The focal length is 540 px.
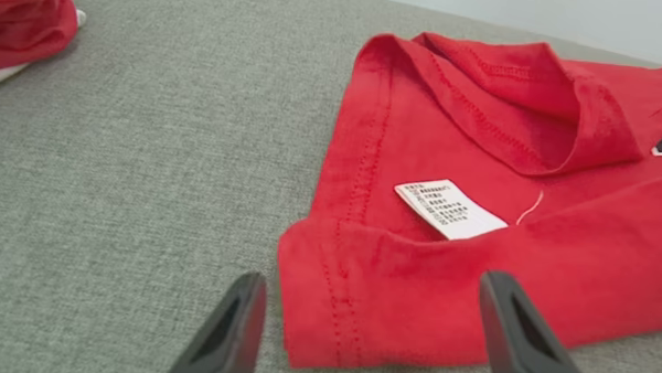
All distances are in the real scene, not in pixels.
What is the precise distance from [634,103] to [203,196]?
228 mm

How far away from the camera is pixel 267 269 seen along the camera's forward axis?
0.517 feet

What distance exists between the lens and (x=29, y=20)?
0.680 feet

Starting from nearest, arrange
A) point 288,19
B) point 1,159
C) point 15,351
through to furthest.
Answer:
point 15,351
point 1,159
point 288,19

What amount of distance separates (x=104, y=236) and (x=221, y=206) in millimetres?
36

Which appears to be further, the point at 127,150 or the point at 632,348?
the point at 127,150

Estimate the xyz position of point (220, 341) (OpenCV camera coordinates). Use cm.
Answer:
(-1.9, 2.6, 8.8)

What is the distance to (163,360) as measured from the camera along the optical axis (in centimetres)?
13.3

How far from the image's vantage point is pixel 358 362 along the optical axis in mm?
136

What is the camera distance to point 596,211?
0.542ft

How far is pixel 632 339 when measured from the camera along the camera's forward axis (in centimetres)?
15.9

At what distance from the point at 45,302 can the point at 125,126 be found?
3.10 inches

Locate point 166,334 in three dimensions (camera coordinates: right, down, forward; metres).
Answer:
(-0.043, 0.039, 0.139)

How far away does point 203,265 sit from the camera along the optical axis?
0.515 ft

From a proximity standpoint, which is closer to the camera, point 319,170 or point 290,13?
point 319,170

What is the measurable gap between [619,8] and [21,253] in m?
0.577

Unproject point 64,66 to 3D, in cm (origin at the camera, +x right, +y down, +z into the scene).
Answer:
(-10.6, -4.7, 22.8)

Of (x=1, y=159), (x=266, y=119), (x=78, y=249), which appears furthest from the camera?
(x=266, y=119)

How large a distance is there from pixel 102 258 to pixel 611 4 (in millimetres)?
557

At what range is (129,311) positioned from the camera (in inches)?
5.61

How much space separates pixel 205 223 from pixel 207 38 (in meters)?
0.127

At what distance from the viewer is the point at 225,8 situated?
0.993 ft
